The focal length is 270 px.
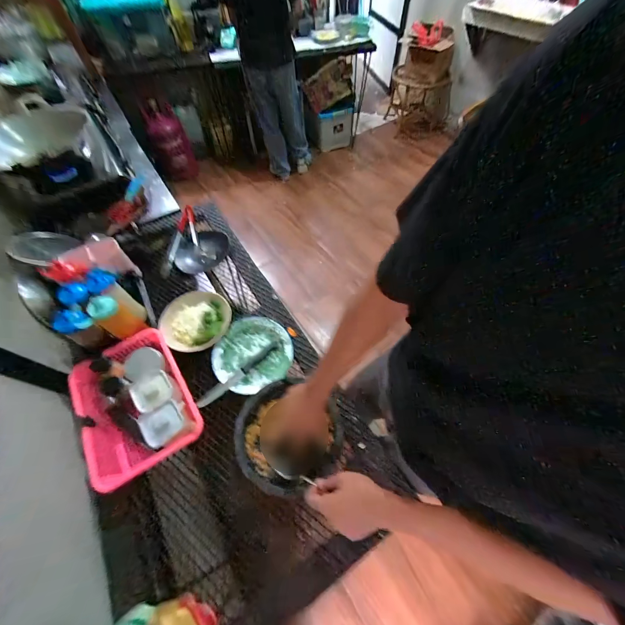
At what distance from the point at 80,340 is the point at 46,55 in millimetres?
1841

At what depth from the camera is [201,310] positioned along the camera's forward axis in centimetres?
79.5

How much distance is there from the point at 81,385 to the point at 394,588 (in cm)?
135.1

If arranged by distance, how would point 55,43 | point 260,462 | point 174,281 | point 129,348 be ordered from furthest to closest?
point 55,43, point 174,281, point 129,348, point 260,462

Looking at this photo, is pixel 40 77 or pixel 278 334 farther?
pixel 40 77

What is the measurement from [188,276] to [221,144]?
202.0cm

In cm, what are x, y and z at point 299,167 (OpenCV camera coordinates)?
(-12.2, -131.2, 241.2)

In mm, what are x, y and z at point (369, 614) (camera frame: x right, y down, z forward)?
(216, 1152, 1019)

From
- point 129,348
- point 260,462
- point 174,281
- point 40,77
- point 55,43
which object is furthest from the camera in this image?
point 55,43

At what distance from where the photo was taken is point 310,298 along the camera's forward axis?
6.118 feet

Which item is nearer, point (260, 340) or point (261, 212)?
point (260, 340)

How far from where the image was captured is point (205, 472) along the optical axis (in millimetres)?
638

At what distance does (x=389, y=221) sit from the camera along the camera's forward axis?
6.950 ft

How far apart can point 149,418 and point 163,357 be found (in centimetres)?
16.0

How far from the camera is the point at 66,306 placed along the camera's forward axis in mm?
640

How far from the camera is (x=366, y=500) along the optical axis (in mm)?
402

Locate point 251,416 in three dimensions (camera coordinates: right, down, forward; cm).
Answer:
(-14.4, 24.5, 62.7)

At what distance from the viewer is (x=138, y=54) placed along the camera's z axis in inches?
64.19

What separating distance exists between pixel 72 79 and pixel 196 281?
1.378 m

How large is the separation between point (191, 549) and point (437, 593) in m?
1.095

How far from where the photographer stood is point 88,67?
161.1 centimetres

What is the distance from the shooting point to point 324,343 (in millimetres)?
1544

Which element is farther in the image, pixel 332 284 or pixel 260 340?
pixel 332 284
